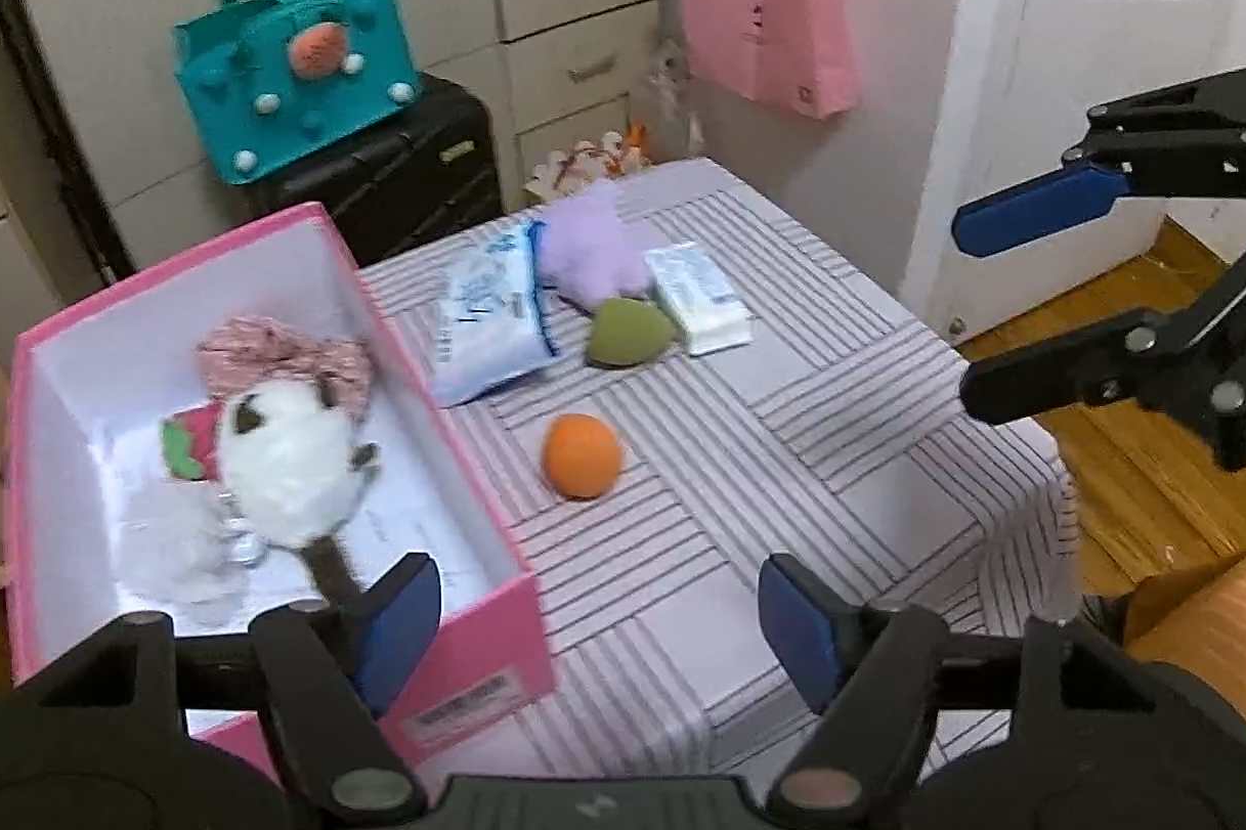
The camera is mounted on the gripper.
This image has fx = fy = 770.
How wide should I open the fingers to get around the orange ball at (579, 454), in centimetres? About 4.4 cm, judging by the image.
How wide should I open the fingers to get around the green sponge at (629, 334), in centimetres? About 5.3 cm, judging by the image.
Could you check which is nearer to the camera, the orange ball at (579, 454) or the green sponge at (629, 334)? The orange ball is closest.
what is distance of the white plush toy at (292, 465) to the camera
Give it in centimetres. It's 33.9 cm away.
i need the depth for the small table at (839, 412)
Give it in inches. Approximately 16.5 in.
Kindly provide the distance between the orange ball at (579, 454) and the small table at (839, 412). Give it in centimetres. roughly 15.4 cm
